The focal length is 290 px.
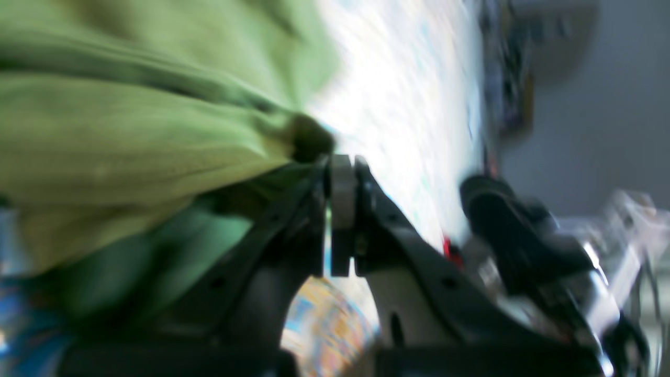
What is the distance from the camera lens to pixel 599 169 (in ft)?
4.154

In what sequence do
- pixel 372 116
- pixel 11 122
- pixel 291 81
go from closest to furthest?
pixel 11 122
pixel 291 81
pixel 372 116

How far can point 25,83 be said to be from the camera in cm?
10.1

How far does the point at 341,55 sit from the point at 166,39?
17.1 centimetres

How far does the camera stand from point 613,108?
48.43 inches

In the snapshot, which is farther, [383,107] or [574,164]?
[574,164]

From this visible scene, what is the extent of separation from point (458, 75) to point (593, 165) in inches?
42.59

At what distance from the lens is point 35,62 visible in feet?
0.334

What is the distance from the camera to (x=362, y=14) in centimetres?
30.9

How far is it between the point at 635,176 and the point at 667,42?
55.8 centimetres

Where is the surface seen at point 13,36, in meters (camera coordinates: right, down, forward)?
(-0.114, -0.054, 0.096)

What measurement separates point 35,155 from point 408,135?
39.4 cm

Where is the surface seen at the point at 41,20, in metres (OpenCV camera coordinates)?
(-0.111, -0.064, 0.103)

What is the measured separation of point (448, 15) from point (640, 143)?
1242mm

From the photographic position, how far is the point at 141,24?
13.4 cm

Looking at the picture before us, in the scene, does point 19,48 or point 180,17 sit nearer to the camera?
point 19,48

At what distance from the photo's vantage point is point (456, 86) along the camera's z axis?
2.095ft

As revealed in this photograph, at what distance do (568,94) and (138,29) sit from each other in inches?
65.72

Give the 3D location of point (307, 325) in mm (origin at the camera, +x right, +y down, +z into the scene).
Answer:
(-28, 114, 241)

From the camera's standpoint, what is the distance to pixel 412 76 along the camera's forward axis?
0.433 m

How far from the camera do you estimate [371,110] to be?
33.5 cm

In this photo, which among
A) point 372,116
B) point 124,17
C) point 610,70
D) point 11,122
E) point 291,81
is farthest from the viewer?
point 610,70

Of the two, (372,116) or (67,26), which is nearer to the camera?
(67,26)
